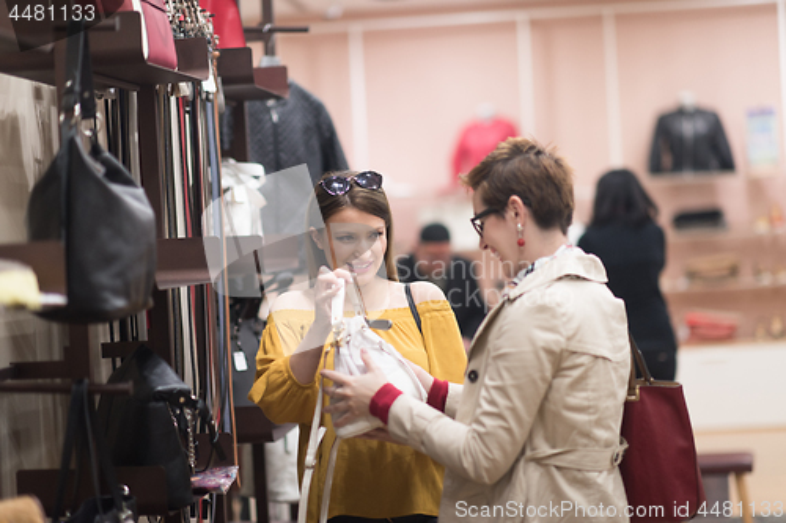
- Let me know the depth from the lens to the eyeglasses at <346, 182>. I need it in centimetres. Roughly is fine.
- 264cm from the camera.
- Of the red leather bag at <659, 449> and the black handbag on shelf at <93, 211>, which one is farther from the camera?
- The red leather bag is the more distant one.
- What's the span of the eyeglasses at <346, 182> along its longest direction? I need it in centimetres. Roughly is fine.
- 15cm end to end.
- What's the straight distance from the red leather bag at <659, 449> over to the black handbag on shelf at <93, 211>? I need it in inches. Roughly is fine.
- Estimated: 53in.
